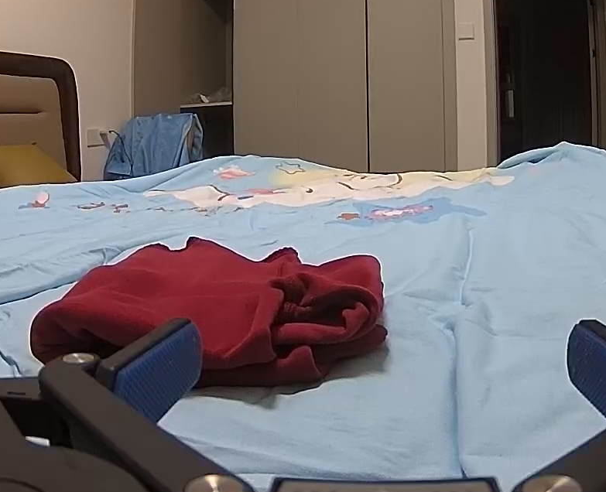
Which one is less deep in the scene, point (116, 28) or point (410, 217)? Reply in plain English.
Looking at point (116, 28) and point (410, 217), the camera sits closer to point (410, 217).
Depth reading at point (289, 27)? In feet, please. Round it. Reply in plain English.
Looking through the camera, point (289, 27) is about 11 feet away.
For point (177, 80) and point (357, 397), how much farther from the camera is the first? In feet, please. Round it. Reply in plain English.
The depth gap between point (357, 397) and the farther point (177, 80) is 11 feet.
From where this photo was taken, how far away is point (525, 18)? In feet, please. Round it. Reply in plain English.
The z-distance from the camera to point (525, 18) is 14 feet.
